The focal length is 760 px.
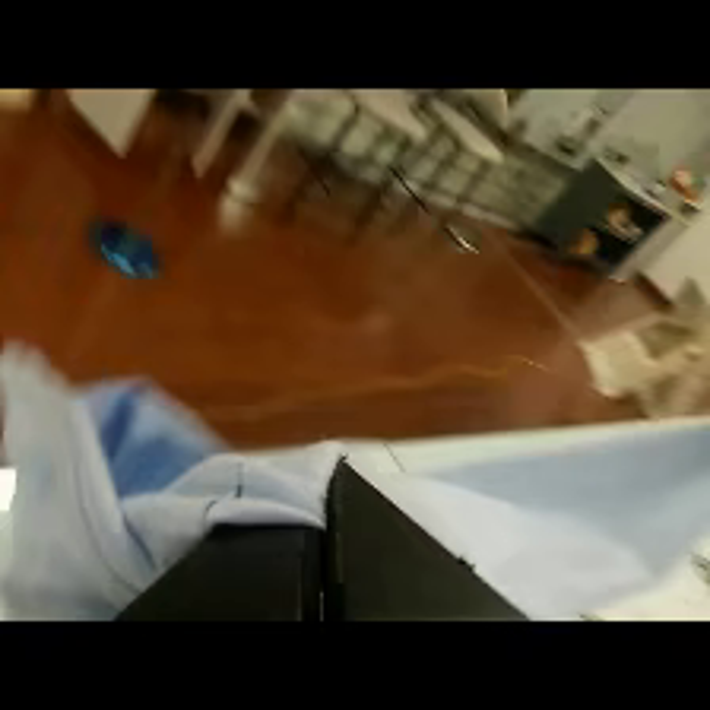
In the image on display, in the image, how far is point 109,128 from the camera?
218.2 centimetres
